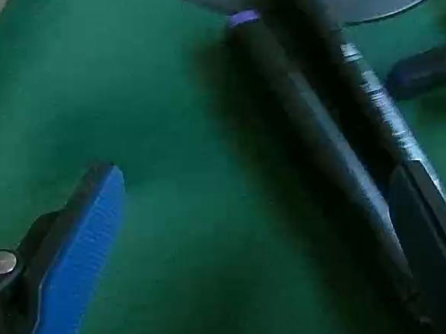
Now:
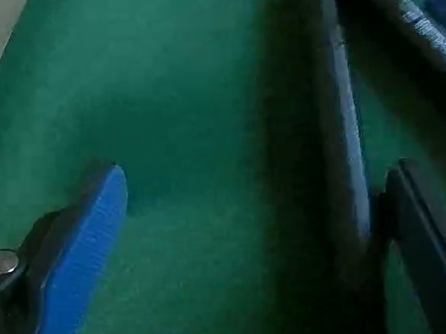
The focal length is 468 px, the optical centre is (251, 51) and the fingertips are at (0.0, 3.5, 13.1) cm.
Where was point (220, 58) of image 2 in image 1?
[196, 85]
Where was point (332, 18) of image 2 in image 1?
[302, 70]
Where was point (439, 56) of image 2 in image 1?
[388, 129]
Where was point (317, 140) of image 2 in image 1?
[279, 175]
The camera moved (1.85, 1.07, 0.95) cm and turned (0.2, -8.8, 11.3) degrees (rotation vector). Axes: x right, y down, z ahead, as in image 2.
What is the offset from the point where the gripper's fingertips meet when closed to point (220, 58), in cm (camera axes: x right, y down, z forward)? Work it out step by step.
Same point in image 1: (196, 85)
Lens distortion: small
Without the rotation = (196, 85) rotated by (-0.2, 8.8, -11.3) degrees = (276, 89)
Disparity in x = 276 − 220 = 56 px
Pixels from centre = 276 − 251 = 25 px
Depth = (focal length × move right − pixels from centre × move ahead) / disparity = (468 × 1.85 − 25 × 0.95) / 56 = (865.8 − 23.75) / 56 = 842.05 / 56 = 15.0 cm
Right of the camera = (x − centre x) × depth / focal length = (220 − 251) × 15.0 / 468 = -1.0 cm
Down from the camera = (y − centre y) × depth / focal length = (58 − 51) × 15.0 / 468 = 0.2 cm
Offset = (right, down, depth) − fingertips = (-1.0, 0.2, 15.0) − (0.0, 3.5, 13.1) = (-1.0, -3.3, 1.9) cm
Between the fingers? no
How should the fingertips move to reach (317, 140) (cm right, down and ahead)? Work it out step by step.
Same point in image 1: (279, 175)
Lens distortion: small
Without the rotation = (279, 175) rotated by (-0.2, 8.8, -11.3) degrees = (377, 165)
Disparity in x = 377 − 317 = 60 px
Pixels from centre = 377 − 251 = 126 px
Depth = (focal length × move right − pixels from centre × move ahead) / disparity = (468 × 1.85 − 126 × 0.95) / 60 = (865.8 − 119.7) / 60 = 746.1 / 60 = 12.4 cm
Right of the camera = (x − centre x) × depth / focal length = (317 − 251) × 12.4 / 468 = 1.7 cm
Down from the camera = (y − centre y) × depth / focal length = (140 − 51) × 12.4 / 468 = 2.4 cm
Offset = (right, down, depth) − fingertips = (1.7, 2.4, 12.4) − (0.0, 3.5, 13.1) = (1.7, -1.1, -0.7) cm
Between the fingers? maybe
